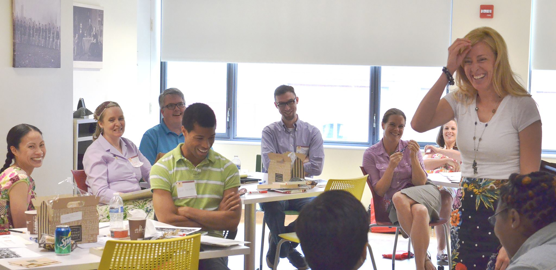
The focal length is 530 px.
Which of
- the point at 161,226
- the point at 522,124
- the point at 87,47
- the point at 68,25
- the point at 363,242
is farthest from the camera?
the point at 87,47

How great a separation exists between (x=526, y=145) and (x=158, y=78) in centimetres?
593

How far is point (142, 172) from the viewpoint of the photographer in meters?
4.24

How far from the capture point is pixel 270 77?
7125 mm

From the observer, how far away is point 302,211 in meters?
1.50

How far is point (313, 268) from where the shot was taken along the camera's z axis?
146cm

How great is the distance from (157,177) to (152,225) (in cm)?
34

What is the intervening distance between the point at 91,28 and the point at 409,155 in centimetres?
377

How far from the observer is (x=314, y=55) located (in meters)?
6.73

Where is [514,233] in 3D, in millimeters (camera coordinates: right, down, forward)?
(710, 297, 1591)

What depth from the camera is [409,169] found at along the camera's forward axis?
14.4ft

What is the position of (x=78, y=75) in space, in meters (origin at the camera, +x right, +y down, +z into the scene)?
(-2.19, -0.65, 5.83)

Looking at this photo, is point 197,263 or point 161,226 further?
point 161,226

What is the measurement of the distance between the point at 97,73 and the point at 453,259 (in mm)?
4901

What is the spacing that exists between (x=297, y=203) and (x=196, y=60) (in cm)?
324

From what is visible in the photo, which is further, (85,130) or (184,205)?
(85,130)

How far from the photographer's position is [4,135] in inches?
160

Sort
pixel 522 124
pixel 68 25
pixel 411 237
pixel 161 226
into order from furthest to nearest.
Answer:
pixel 68 25 → pixel 411 237 → pixel 161 226 → pixel 522 124

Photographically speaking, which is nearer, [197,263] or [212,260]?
[197,263]

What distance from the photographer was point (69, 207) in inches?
94.4

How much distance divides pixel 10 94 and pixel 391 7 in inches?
173

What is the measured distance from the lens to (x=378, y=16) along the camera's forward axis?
6.53 m

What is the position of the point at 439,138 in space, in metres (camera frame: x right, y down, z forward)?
(1.72, 0.04, 5.65)
